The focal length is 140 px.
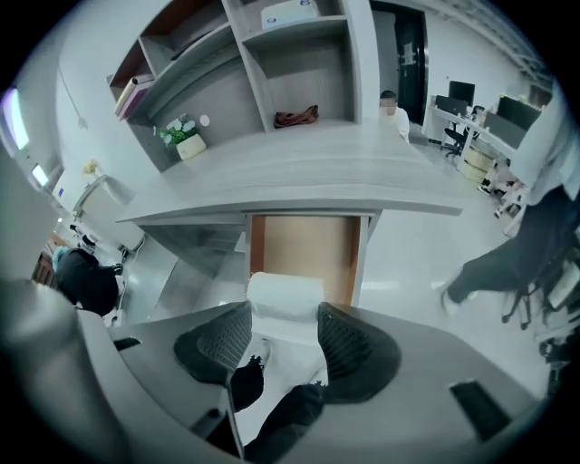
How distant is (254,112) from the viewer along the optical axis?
1.232ft

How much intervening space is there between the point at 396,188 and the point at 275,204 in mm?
122

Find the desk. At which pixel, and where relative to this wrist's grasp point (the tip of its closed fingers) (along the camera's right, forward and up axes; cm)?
[298,177], offset (1.7, 4.3, 11.9)

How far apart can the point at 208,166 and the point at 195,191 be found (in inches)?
4.53

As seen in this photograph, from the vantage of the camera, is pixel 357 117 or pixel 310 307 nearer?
pixel 310 307

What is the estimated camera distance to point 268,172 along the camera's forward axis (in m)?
0.173

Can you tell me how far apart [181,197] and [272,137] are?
0.773 feet

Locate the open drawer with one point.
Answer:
(304,246)

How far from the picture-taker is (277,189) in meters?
0.144

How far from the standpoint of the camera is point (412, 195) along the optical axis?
10.0cm

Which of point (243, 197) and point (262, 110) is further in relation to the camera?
point (262, 110)

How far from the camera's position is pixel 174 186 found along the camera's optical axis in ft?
0.899

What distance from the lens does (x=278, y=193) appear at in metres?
0.140

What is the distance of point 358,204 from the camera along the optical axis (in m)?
0.119

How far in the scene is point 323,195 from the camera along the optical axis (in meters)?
0.123

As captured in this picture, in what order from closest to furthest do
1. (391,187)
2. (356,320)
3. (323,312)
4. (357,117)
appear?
(356,320) → (323,312) → (391,187) → (357,117)

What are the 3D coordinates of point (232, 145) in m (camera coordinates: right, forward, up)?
(-0.166, 0.335, 0.259)

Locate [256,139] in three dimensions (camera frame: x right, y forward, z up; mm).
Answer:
(-85, 305, 248)

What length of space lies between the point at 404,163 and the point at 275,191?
164 millimetres
